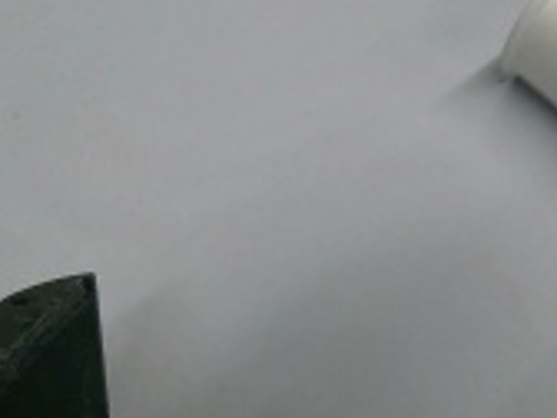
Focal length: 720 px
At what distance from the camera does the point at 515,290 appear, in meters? Roughly 0.132 meters.
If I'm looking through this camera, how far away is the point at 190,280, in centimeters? The depth is 13.8 centimeters.
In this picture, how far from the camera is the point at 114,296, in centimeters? The depth is 13.7 centimeters.
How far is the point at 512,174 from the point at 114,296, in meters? Approximately 0.083 meters.
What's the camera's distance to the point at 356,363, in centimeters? Its depth is about 12.7 centimeters.
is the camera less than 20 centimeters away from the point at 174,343 Yep.
